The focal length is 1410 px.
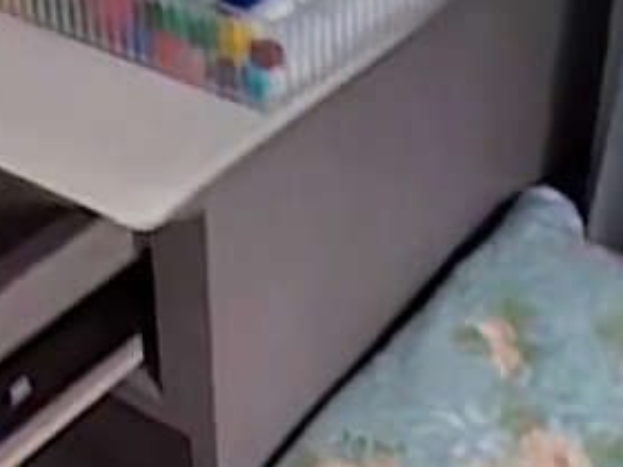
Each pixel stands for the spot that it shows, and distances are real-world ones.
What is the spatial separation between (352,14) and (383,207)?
17.3 cm

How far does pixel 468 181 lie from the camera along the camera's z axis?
0.79 meters

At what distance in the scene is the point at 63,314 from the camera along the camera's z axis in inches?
23.73

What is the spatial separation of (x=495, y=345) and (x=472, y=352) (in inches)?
0.47

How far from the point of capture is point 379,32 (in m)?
0.61

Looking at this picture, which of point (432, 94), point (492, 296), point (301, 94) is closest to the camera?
point (301, 94)

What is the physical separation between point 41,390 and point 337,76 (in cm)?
18.7

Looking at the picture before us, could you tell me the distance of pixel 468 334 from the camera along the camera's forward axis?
0.75m

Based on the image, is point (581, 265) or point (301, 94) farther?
point (581, 265)

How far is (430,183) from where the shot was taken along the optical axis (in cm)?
75.1

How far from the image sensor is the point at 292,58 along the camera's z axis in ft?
1.89

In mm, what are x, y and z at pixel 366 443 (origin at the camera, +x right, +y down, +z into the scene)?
(26, 104, 707)

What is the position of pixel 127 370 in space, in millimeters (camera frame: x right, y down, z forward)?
(-87, 65, 668)

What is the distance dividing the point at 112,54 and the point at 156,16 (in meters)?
0.03

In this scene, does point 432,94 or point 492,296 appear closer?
point 432,94

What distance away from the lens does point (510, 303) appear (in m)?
0.76

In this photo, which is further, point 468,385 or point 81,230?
point 468,385

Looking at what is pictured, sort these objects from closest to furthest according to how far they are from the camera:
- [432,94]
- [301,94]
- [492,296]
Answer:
[301,94] → [432,94] → [492,296]

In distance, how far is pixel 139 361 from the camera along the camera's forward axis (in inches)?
26.53

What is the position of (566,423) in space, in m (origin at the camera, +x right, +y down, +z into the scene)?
(0.125, 0.093, 0.713)

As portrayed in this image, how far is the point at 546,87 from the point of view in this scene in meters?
0.82

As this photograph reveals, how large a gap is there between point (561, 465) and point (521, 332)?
0.08 metres

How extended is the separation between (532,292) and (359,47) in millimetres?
219
